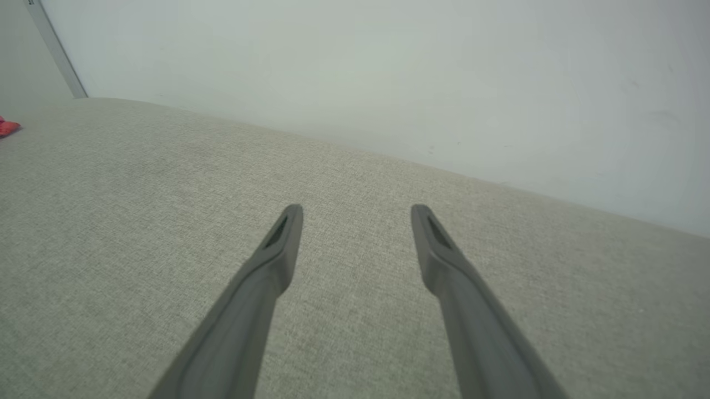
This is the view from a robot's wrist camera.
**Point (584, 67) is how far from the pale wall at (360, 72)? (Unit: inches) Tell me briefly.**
The real-world distance between the pale wall at (360, 72) and point (584, 67) is approximately 11.6 inches.

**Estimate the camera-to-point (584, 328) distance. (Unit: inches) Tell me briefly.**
The distance between the lens and point (584, 328) is 6.2 inches.

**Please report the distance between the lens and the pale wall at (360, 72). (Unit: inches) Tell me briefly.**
The depth of the pale wall at (360, 72) is 16.8 inches.

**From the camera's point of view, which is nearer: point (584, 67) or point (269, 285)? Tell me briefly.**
For point (584, 67) versus point (269, 285), closer to the camera is point (269, 285).

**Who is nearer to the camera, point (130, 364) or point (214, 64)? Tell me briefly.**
The nearer to the camera, of point (130, 364) and point (214, 64), is point (130, 364).

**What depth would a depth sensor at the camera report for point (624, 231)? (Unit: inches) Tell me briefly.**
The distance from the camera to point (624, 231) is 9.4 inches.

